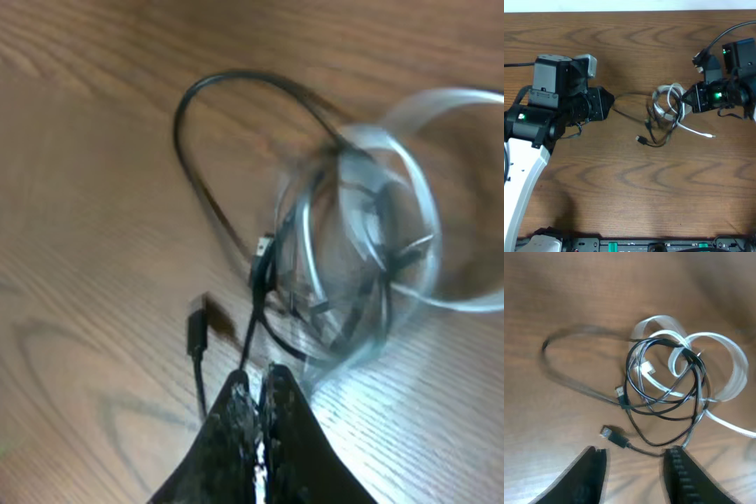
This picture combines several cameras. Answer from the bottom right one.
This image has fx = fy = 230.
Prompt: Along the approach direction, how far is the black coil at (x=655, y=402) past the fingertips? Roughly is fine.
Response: About 10 inches, forward only.

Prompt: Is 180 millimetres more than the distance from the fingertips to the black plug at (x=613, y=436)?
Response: Nope.

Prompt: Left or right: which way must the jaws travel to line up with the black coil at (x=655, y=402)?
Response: From what I can see, right.

